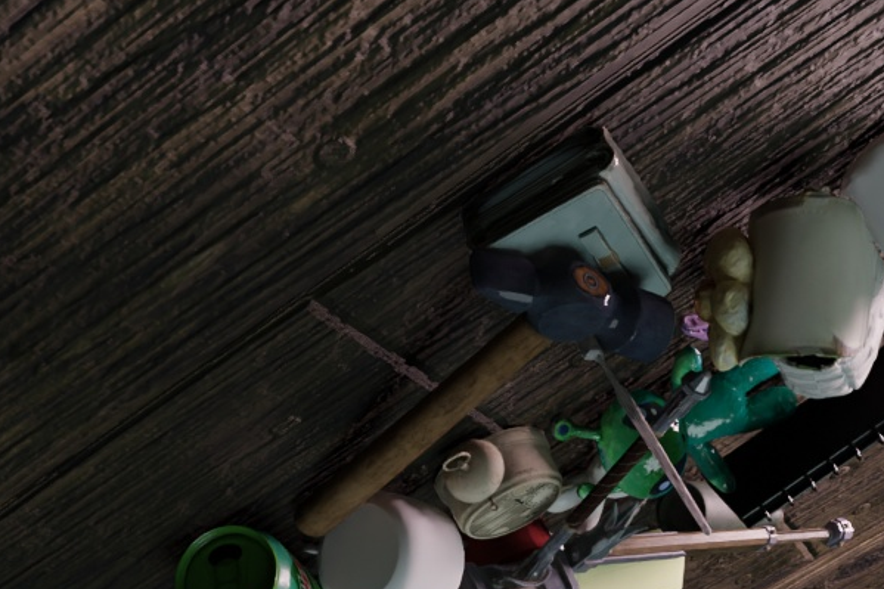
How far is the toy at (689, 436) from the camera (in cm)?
103.4
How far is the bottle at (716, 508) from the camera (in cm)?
126.8
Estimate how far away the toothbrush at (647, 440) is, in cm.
85.6
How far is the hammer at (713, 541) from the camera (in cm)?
118.3
